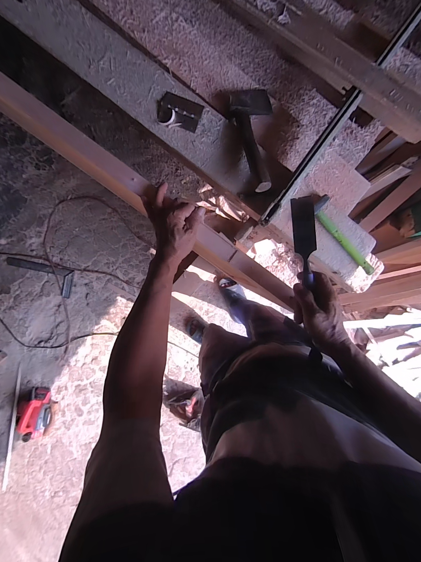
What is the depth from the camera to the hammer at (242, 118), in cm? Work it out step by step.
Edge pixels: (255, 88), (255, 192)
Actual size parallel to the image plane ≈ 25.5 cm
Size in the image = 192 - 88 = 104 px
Focal length ≈ 230 px
Depth = focal length * actual size / size in the image = 230 * 25.5 / 104 = 56.4 cm
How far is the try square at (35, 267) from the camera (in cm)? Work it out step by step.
Edge pixels: (6, 263), (74, 277)
Actual size parallel to the image plane ≈ 37.5 cm
Size in the image = sqrt((74 - 6)^2 + (277 - 263)^2) = 69 px
Depth = focal length * actual size / size in the image = 230 * 37.5 / 69 = 125.0 cm
